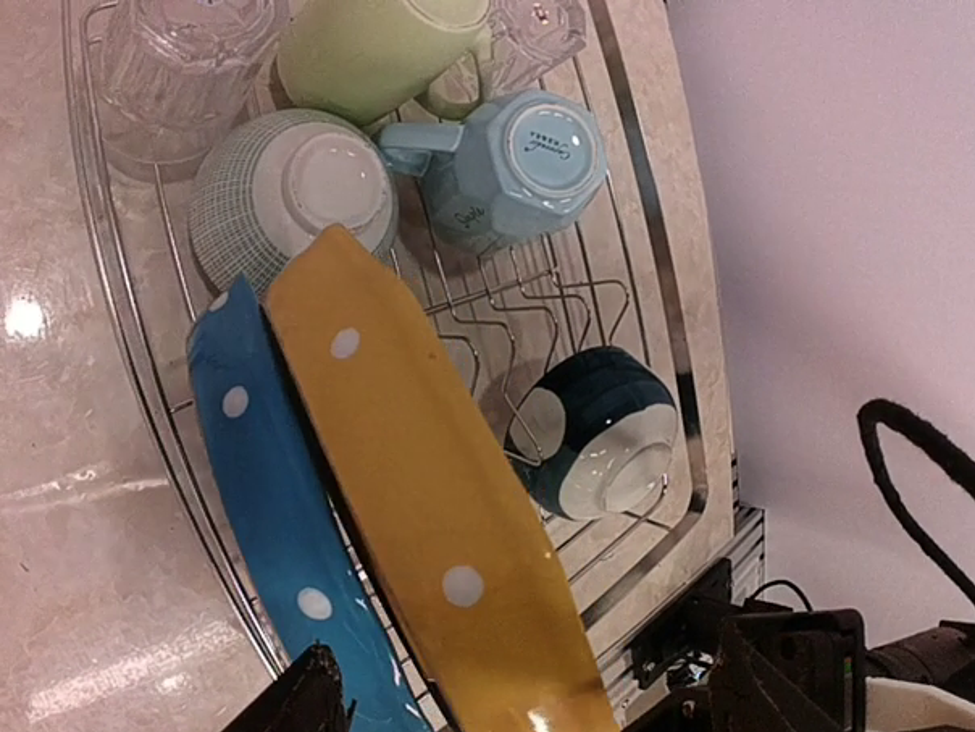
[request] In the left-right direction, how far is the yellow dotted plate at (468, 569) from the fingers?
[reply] Left by 10 millimetres
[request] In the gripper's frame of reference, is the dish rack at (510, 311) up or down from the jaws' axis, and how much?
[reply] Down by 43 millimetres
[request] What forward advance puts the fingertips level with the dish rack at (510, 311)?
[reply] 332 millimetres
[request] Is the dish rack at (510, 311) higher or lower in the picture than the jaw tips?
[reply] Higher
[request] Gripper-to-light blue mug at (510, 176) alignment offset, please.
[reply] Left by 3 millimetres / up by 65 millimetres
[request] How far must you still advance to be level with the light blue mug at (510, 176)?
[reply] 193 millimetres
